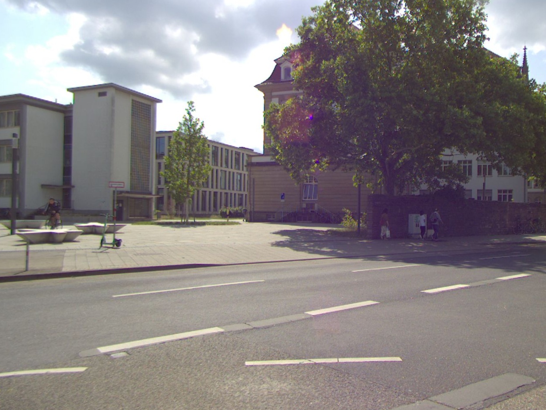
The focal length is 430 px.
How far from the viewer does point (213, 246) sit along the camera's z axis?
652 inches

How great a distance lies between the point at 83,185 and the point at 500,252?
41152 mm

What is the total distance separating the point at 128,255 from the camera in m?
13.6

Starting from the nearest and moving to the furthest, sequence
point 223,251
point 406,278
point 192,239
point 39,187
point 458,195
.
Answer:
point 406,278 → point 223,251 → point 192,239 → point 458,195 → point 39,187

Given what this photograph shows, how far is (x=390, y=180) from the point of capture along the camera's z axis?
27532 millimetres

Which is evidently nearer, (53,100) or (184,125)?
(184,125)

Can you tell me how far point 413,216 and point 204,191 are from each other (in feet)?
182

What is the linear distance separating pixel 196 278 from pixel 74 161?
4126 cm

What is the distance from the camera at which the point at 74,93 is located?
152 ft

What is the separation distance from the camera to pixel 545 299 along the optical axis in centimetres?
661

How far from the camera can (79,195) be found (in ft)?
150

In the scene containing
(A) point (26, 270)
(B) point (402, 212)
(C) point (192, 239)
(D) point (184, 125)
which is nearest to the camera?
(A) point (26, 270)

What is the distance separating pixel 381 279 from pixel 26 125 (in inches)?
1752

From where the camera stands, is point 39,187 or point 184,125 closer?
point 184,125

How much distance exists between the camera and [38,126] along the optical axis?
4535cm

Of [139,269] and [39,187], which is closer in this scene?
[139,269]

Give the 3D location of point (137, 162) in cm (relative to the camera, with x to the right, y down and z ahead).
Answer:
(-1430, -435, 4777)

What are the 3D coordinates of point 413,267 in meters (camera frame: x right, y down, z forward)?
(3.85, 1.64, 11.37)

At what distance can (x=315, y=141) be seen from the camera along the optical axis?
25073 millimetres

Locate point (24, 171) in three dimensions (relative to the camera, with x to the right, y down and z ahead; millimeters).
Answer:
(-23606, -3092, 44385)

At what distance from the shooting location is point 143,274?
1074 cm

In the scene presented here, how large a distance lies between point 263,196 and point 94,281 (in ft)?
119

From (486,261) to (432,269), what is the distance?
2.83 meters
